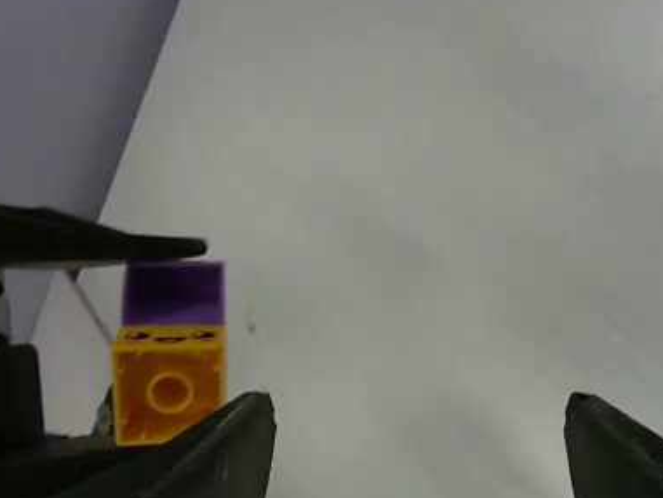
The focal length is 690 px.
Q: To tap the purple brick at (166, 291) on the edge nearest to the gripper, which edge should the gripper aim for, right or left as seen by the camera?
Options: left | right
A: right
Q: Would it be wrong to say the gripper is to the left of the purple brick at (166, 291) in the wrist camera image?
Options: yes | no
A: yes
